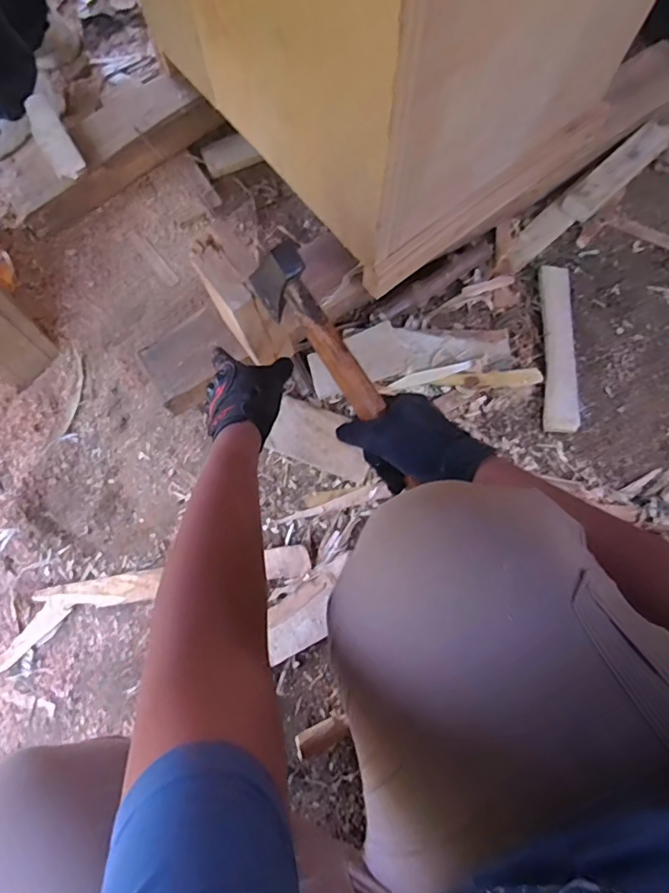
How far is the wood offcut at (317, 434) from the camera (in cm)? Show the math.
Edge pixels: (271, 431), (369, 470)
Physical span ~ 17.1 cm
Span in pixels = sqrt((369 - 271)**2 + (470 - 431)**2) = 105 px
Focal length ~ 510 px
Depth = focal length * physical span / span in pixels = 510 * 17.1 / 105 = 83.1 cm
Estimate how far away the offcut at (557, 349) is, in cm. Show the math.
Edge pixels: (557, 267), (562, 433)
Physical span ~ 26.8 cm
Span in pixels = sqrt((562 - 557)**2 + (433 - 267)**2) = 166 px
Depth = focal length * physical span / span in pixels = 510 * 26.8 / 166 = 82.3 cm
